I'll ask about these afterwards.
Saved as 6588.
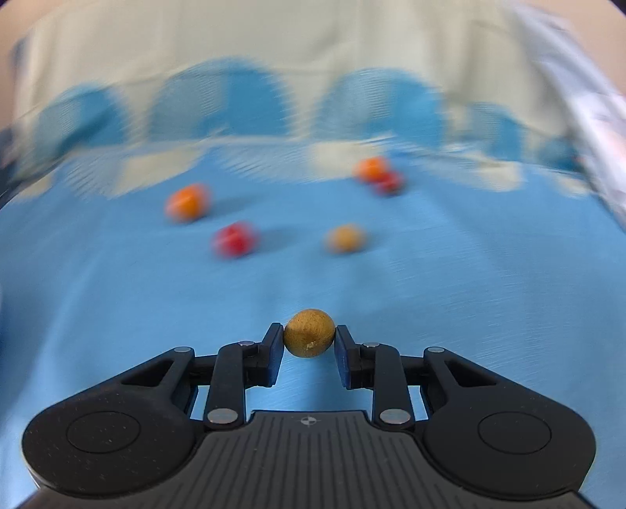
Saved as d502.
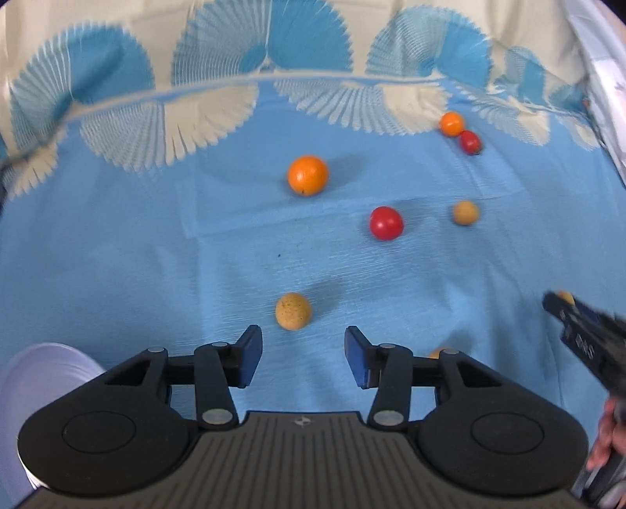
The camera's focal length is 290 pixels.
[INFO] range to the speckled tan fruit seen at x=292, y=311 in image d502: 20.4 centimetres
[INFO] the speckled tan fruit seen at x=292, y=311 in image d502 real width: 2.6 centimetres
